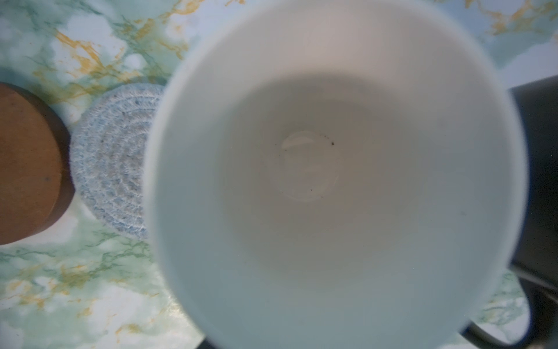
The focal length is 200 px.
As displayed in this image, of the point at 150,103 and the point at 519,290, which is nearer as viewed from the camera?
the point at 150,103

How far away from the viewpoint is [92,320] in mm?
157

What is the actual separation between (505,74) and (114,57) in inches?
11.49

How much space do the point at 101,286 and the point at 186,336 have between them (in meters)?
0.08

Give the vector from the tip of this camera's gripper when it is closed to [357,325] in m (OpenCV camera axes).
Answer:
(0.019, -0.008, -0.038)

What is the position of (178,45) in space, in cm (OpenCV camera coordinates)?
(-8.0, -8.3, 13.9)

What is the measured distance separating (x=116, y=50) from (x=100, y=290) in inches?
6.70

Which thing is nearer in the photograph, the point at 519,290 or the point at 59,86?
the point at 59,86

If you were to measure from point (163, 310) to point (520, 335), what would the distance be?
30.9cm

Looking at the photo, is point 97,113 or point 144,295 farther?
point 144,295

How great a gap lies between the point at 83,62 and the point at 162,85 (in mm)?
58

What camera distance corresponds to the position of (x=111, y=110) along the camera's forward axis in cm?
13.5

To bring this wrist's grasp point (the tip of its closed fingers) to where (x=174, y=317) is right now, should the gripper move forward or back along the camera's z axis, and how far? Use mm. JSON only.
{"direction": "forward", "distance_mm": 63}

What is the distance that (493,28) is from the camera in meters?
0.15

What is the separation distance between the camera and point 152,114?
0.14 m

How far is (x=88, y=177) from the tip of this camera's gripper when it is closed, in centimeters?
15.6

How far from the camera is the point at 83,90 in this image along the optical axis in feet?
0.46

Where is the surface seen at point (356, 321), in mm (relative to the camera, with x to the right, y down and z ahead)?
(20, 42, 58)

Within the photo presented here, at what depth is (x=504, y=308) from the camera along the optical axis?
17.0 cm

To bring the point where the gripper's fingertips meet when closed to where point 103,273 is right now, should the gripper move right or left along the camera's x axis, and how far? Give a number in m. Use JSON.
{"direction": "left", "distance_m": 0.147}

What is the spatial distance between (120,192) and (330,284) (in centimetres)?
15.6

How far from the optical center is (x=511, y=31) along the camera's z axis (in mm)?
149

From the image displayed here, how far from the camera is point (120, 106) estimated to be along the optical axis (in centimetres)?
13.4

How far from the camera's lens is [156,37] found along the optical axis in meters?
0.14

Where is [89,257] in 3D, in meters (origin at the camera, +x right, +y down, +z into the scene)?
(-0.156, 0.063, 0.152)
